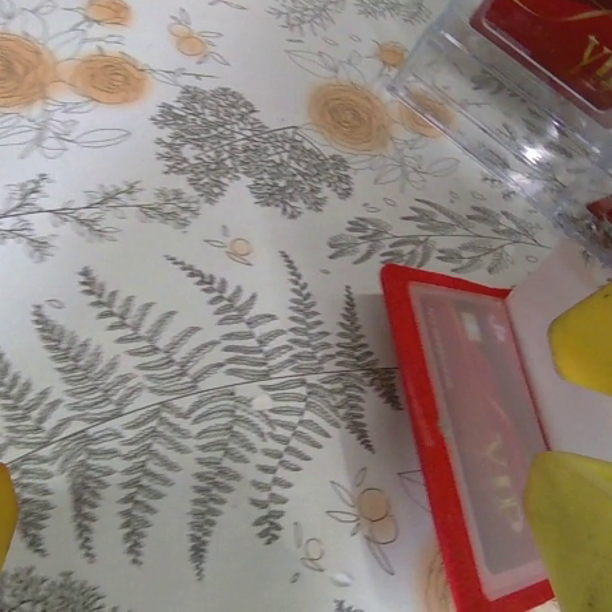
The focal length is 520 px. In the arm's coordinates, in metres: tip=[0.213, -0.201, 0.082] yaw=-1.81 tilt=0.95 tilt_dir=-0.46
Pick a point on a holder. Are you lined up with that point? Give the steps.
Holder: pixel (421, 413)
Going straight down, the gripper lands at: (201, 509)
Offset right in the picture ~ 0.062 m
Offset up in the picture ~ 0.026 m
Picture right, in the arm's axes = (cos(yaw), sin(yaw)) = (cos(-1.81), sin(-1.81)) = (-0.237, -0.972)
Picture up, in the arm's axes = (-sin(yaw), cos(yaw)) = (0.972, -0.237)
Move = offset right * picture right + offset up * picture up = 0.062 * (-0.237, -0.972) + 0.026 * (0.972, -0.237) = (0.011, -0.066) m
Goal = tip + move = (0.213, -0.201) + (0.011, -0.066) = (0.224, -0.267) m
Distance to move = sqrt(0.011**2 + (-0.066)**2) = 0.067 m
Lined up (within 0.02 m)? 0.067 >= 0.02, so no
